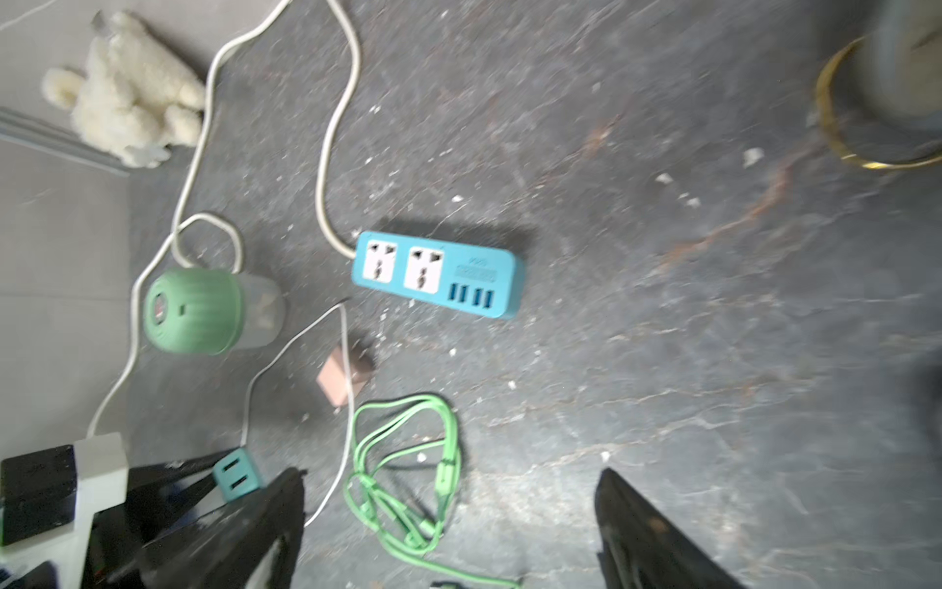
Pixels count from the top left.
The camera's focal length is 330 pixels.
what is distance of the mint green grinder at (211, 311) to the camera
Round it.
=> 13 inches
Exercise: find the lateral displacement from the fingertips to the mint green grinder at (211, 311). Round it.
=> left 10 inches
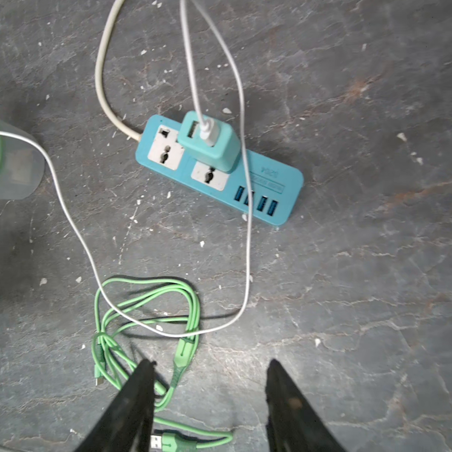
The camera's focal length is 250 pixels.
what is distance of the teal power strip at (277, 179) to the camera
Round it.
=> 9 inches
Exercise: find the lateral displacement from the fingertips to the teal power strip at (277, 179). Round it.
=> right 2 inches
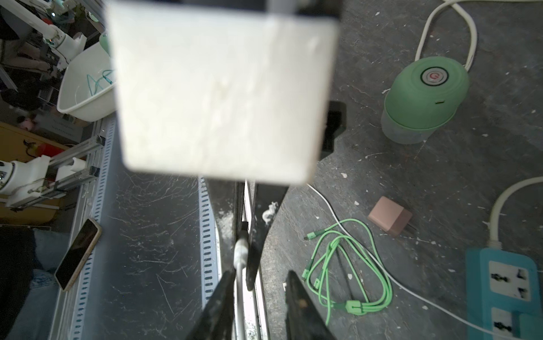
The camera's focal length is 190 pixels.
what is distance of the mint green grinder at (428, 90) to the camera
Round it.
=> 10 inches
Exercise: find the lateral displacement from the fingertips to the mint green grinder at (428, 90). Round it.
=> right 8 inches
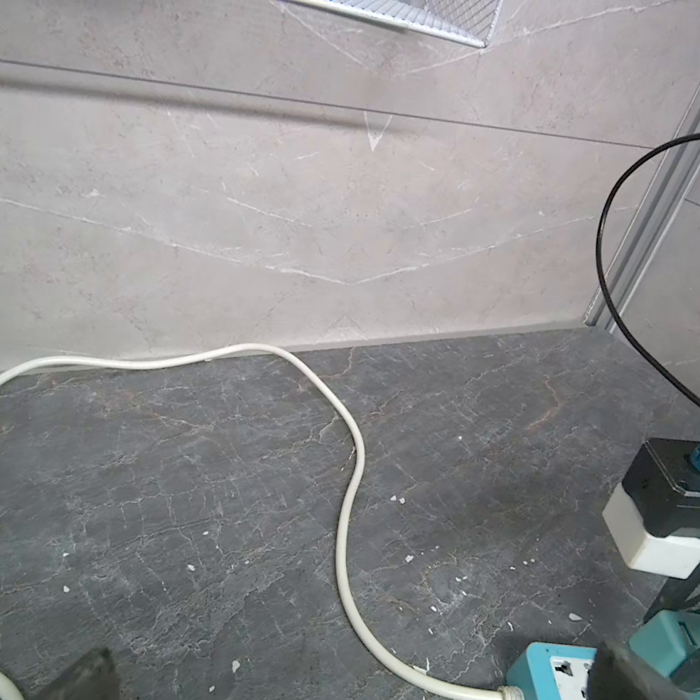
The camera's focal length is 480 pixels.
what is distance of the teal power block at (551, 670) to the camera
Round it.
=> 11 inches
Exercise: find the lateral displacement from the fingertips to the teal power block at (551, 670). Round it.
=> right 5 inches
